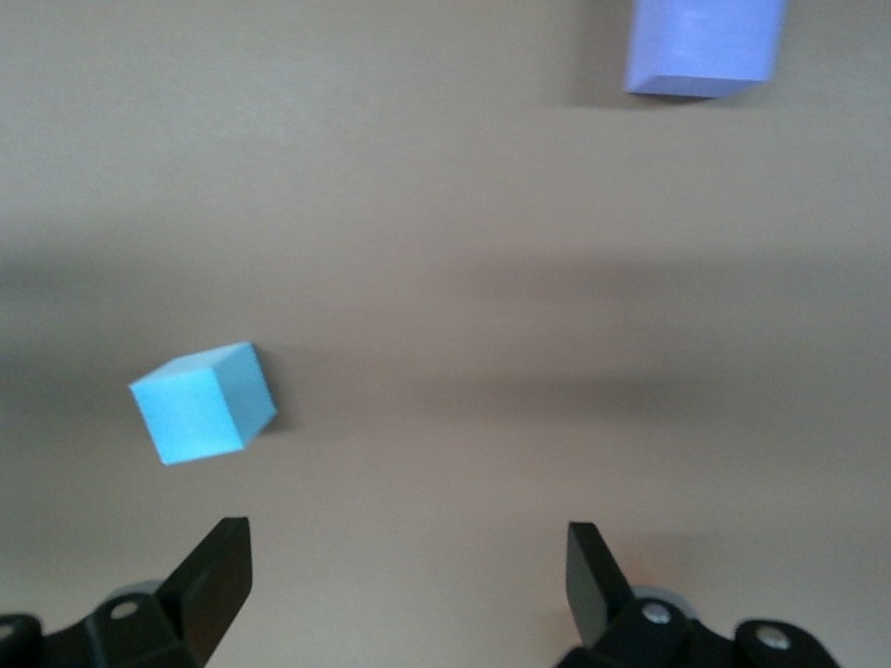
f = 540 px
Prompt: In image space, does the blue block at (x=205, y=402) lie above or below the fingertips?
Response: above

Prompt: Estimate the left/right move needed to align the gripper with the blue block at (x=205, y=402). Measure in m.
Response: left: 0.148

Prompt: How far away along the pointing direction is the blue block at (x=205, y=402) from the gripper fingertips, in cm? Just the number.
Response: 19.1

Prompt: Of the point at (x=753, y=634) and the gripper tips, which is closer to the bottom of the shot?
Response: the point at (x=753, y=634)

